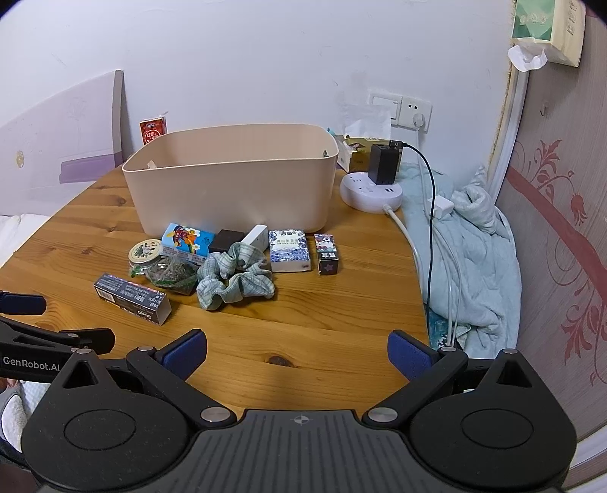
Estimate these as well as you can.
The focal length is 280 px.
The light blue blanket located at (466, 257) or the colourful tissue pack located at (186, 242): which one is nearer the camera? Reply in plain English.
I'd say the colourful tissue pack.

The green checked scrunchie located at (235, 281) or the white power strip located at (371, 192): which one is nearer the camera? Reply in plain English.
I'd say the green checked scrunchie.

The round tin located at (144, 251) or the dark toothpaste box located at (132, 298): which one is nearer the camera? Reply in plain English.
I'd say the dark toothpaste box.

The small dark box located at (327, 253) or the point at (318, 472): which one is nearer the camera? Reply in plain English.
I'd say the point at (318, 472).

The blue-white tissue pack located at (288, 250) or the point at (411, 99): which one is nearer the camera? Reply in plain English.
I'd say the blue-white tissue pack located at (288, 250).

The beige bin located at (231, 178) or the point at (268, 99): which one is nearer the camera? Reply in plain English.
I'd say the beige bin located at (231, 178).

